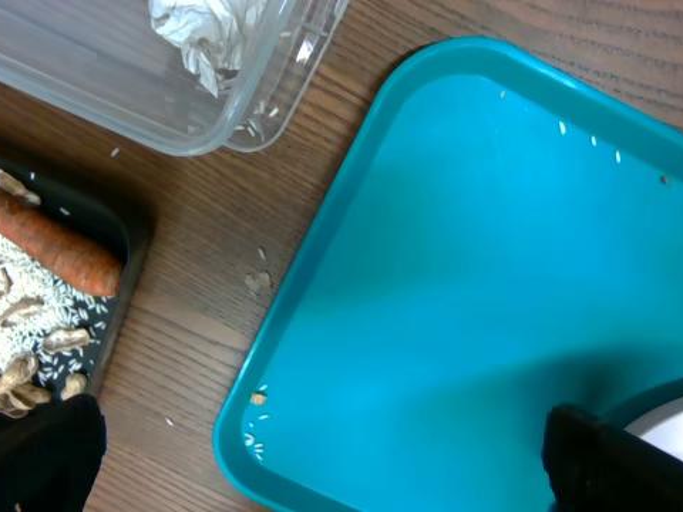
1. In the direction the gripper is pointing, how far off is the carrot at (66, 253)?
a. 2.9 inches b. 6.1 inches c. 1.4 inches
b.
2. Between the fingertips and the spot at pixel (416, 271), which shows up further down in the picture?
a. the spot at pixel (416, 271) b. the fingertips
b.
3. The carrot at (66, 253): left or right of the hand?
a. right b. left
b.
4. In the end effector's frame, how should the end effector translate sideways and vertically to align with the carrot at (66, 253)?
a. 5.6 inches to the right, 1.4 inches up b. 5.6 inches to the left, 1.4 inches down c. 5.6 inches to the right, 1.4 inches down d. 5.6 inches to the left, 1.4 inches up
b.
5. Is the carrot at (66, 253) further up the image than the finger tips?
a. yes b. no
a.
